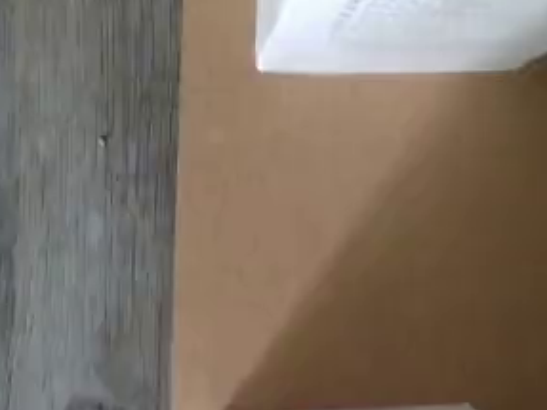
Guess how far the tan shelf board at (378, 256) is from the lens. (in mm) I'd say 297 mm.
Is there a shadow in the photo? Yes, there is.
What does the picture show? A flat brown surface, partly in shadow, with a white object at the top and grey, wood-grained material on the left.
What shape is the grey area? It's a long, upright strip with a nearly straight right edge.
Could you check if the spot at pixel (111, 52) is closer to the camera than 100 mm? no
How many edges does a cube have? Twelve edges.
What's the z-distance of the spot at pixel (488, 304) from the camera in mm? About 298 mm from the camera.
